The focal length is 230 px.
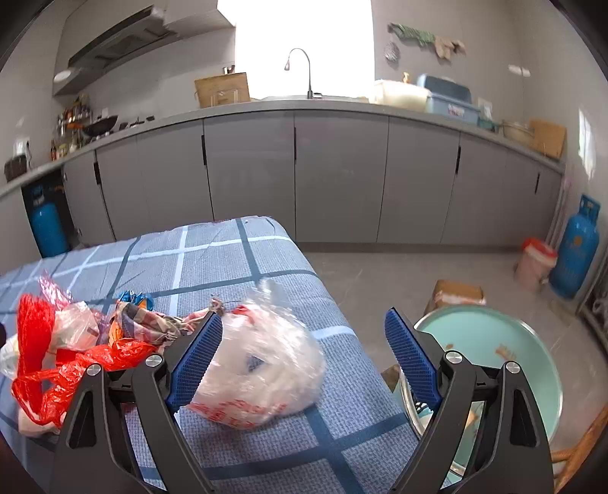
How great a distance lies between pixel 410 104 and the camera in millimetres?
850

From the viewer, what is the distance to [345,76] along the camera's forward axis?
1.22 m

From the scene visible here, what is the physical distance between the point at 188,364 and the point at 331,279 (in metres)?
1.03

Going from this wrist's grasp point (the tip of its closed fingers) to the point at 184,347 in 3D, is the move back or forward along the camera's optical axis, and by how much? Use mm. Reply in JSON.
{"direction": "back", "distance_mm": 51}

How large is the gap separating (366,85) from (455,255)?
1242mm

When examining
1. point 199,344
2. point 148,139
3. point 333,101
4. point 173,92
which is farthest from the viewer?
point 173,92

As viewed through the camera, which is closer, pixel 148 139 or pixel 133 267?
pixel 133 267

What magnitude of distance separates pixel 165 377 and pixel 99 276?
33.2 centimetres

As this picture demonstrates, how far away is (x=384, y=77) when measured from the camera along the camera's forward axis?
3.928 ft

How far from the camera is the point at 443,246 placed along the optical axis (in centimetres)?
120.2

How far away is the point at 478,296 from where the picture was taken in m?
0.68

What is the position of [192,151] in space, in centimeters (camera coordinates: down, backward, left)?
(-47.0, -97.9, 52.1)

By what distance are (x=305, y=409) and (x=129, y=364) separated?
13.5 centimetres

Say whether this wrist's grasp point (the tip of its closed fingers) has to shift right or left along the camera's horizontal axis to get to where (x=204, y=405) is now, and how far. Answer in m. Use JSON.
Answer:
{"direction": "left", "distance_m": 0.058}

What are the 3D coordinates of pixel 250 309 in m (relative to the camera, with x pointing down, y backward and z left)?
(0.040, -0.150, 0.033)

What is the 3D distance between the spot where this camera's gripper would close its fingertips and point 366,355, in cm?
10.1

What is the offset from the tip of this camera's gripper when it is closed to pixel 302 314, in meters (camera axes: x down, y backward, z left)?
(0.029, -0.099, -0.001)

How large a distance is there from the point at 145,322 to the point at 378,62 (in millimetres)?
1766

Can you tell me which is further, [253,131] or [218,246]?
[253,131]

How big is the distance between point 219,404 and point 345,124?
1.05 metres

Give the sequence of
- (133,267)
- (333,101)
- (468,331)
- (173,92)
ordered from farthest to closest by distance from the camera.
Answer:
(173,92) → (333,101) → (133,267) → (468,331)

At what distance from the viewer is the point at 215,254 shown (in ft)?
1.07

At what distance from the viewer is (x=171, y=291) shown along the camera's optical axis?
0.25 meters

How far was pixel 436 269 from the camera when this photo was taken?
1.12 metres

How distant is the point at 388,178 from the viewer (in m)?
1.03

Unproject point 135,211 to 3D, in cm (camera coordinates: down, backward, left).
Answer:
(-22.7, -113.1, 98.2)
